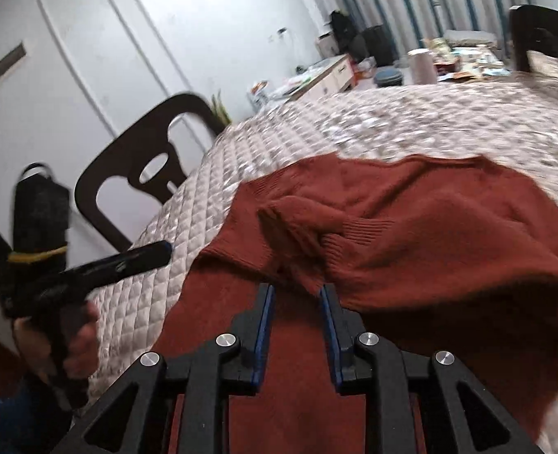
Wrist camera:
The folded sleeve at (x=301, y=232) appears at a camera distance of 0.17 meters.
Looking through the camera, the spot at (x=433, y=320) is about 0.12 meters away.
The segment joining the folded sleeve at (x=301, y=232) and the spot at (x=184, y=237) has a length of 0.20 meters.
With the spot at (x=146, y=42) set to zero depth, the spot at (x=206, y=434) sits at -1.08 meters.
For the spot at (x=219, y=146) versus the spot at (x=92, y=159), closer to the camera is the spot at (x=219, y=146).
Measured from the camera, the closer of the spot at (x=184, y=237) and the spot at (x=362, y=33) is the spot at (x=184, y=237).
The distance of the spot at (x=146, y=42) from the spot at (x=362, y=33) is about 2.76 meters.
